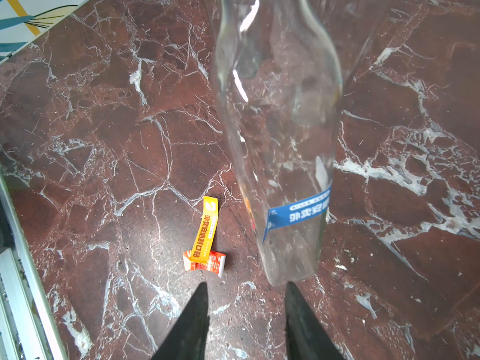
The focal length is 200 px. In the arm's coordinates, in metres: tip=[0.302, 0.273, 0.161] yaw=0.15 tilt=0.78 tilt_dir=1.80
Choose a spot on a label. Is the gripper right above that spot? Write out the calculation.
Label: pixel (202, 244)
Where the gripper would land: (256, 266)
Error right in the picture ≈ -0.062 m
Error up in the picture ≈ 0.023 m
Picture right, in the arm's axes = (cos(yaw), sin(yaw)) = (cos(0.15), sin(0.15)) = (0.989, 0.149)
Picture up, in the arm's axes = (-sin(yaw), cos(yaw)) = (-0.149, 0.989)
Move = error right × picture right + error up × picture up = -0.062 × (0.989, 0.149) + 0.023 × (-0.149, 0.989) = (-0.065, 0.014) m
New position = tip + move = (0.302, 0.273) + (-0.065, 0.014) = (0.237, 0.287) m
Distance to move = √((-0.065)² + 0.014²) = 0.066 m
Lined up (within 0.02 m)? 0.066 ≥ 0.02, so no
